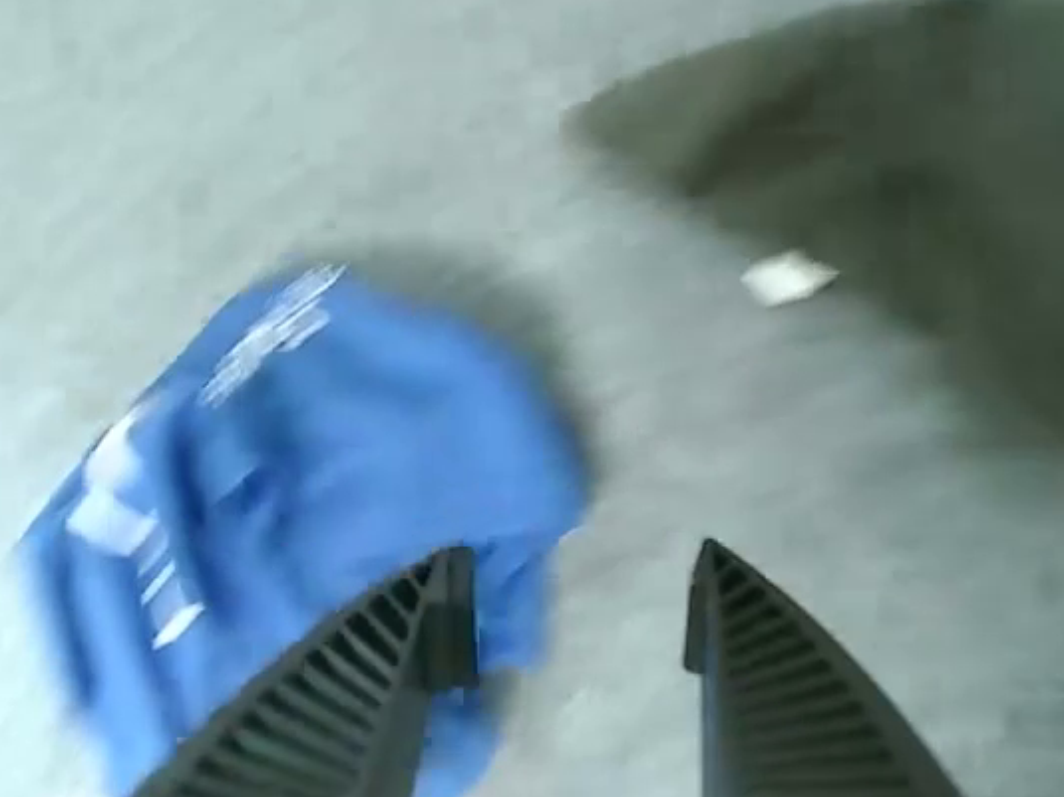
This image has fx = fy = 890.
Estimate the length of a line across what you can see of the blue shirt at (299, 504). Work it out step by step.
True size ≈ 17.5 cm
Edge pixels: (35, 590), (561, 420)
Size in the image = sqrt((561 - 35)^2 + (590 - 420)^2) = 553 px
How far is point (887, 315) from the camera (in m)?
0.263
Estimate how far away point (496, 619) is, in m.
0.273
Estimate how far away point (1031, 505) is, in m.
0.255
